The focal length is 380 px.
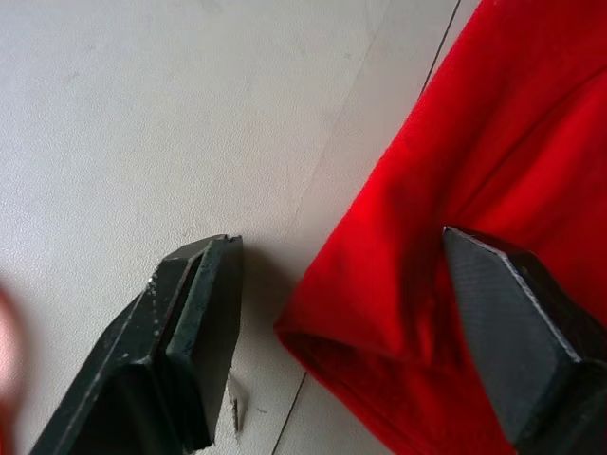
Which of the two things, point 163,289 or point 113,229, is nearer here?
point 163,289

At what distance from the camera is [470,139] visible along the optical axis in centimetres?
9.8

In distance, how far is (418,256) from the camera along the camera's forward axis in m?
0.093

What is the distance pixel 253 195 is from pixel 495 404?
0.249 feet

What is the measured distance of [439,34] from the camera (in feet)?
0.381

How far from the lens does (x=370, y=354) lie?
0.088 meters

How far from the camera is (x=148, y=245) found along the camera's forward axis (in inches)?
4.03

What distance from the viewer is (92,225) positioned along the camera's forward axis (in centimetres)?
10.3

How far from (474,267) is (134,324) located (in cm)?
6.9

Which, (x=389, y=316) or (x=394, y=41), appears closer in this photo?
(x=389, y=316)

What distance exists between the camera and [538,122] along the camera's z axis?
101mm

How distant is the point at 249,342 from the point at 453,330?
0.052 metres

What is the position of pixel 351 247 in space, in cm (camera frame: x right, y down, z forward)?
(1.1, 0.5, 9.1)

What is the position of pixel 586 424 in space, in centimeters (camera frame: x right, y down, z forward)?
(4.5, 3.1, 5.8)

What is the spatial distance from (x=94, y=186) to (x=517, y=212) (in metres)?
0.116

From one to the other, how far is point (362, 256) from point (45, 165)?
93mm

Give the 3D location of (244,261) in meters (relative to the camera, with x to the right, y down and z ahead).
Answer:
(-0.016, 0.010, 0.102)

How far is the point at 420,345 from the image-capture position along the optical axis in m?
0.087

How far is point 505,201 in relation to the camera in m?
0.098

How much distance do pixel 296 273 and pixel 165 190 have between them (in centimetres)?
4.4
